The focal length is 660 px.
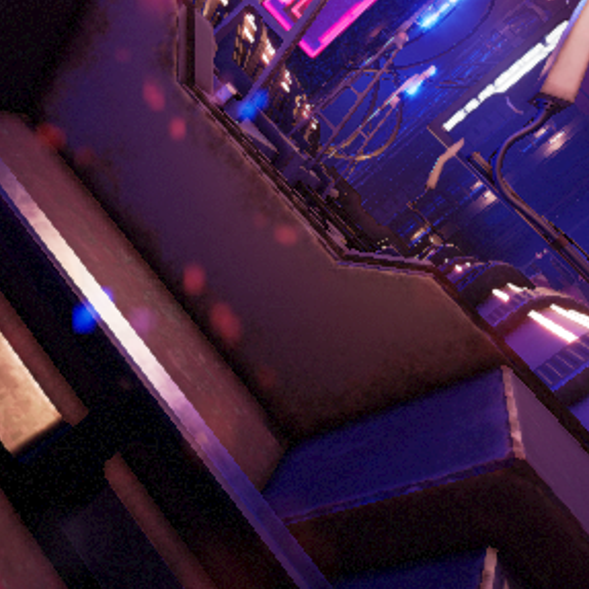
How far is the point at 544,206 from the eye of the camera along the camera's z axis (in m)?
44.0

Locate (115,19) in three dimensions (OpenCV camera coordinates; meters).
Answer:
(-0.51, -0.79, 1.73)

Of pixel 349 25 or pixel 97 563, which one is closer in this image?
pixel 97 563

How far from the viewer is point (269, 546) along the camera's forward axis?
108 cm

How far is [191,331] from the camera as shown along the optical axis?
5.85ft

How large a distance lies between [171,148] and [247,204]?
267 mm

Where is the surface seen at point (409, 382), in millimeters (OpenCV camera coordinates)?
(265, 202, 1751)

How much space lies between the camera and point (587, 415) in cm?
320

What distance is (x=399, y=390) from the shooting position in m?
1.76

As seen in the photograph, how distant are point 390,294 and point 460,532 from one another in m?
0.61

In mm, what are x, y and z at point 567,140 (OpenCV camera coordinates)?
(16574, -9945, 43344)

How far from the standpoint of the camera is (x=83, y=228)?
65.5 inches

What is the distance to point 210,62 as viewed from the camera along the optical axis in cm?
198

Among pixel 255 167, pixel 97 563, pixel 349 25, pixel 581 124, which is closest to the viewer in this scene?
pixel 97 563

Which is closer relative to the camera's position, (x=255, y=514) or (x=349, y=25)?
(x=255, y=514)

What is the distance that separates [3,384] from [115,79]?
0.94 meters

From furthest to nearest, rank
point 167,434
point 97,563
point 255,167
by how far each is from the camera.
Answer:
point 255,167 > point 97,563 > point 167,434

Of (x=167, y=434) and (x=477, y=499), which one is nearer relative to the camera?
(x=167, y=434)

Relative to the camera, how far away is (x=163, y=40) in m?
1.71

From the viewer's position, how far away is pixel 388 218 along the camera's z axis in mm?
45050

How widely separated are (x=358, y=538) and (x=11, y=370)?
2.40 feet

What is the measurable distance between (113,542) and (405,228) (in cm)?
4499

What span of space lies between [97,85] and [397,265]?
0.97 meters
